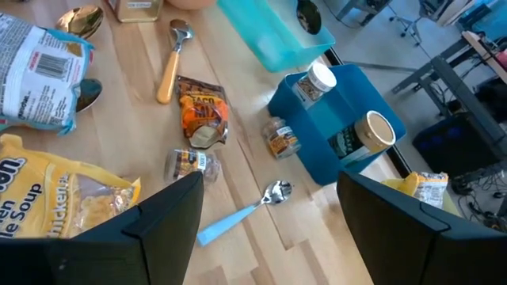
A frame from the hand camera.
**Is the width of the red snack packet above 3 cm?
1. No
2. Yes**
2. Yes

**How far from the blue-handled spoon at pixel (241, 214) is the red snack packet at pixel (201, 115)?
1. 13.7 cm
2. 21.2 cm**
1. 13.7 cm

